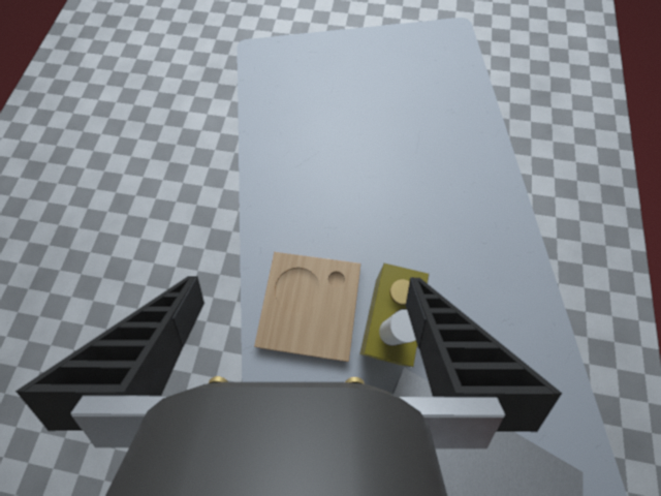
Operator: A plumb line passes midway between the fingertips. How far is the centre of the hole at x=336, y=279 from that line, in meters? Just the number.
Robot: 0.037
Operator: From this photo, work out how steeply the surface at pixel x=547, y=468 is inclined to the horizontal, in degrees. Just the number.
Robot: 22
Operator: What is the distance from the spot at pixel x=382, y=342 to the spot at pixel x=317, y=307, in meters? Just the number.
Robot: 0.073
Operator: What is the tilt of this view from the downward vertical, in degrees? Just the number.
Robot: 18
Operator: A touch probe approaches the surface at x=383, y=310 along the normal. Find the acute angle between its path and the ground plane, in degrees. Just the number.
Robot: 90
